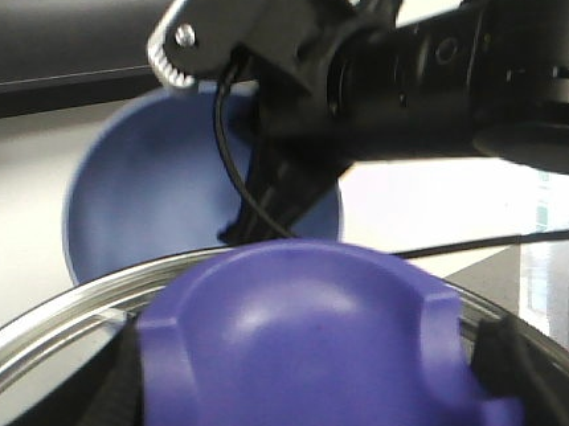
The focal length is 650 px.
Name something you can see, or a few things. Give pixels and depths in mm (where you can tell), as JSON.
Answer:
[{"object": "purple-blue knob", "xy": [324, 388], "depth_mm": 110}, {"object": "lighter blue bowl", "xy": [154, 189], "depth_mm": 350}, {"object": "glass lid", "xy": [21, 363]}]

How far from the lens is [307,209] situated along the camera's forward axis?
0.975 feet

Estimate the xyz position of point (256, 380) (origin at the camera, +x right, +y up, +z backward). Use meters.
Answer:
(-0.005, -0.027, -0.110)

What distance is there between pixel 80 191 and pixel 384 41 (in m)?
0.168

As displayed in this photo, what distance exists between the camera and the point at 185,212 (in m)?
0.357

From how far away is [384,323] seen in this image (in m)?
0.116

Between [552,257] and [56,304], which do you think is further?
[552,257]

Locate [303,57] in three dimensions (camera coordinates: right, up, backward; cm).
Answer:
(0.8, 6.2, -25.5)

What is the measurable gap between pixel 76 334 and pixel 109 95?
336mm

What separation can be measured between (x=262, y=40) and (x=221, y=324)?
15.6 centimetres

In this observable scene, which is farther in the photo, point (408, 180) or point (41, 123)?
point (408, 180)

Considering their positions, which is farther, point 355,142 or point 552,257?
point 552,257

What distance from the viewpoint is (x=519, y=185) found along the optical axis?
35.05 inches

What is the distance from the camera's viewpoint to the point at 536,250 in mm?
891

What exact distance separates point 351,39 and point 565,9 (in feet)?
0.318

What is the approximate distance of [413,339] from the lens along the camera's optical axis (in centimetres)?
11.3

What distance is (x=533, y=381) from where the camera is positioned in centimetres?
9.7

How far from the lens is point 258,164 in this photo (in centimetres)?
29.3
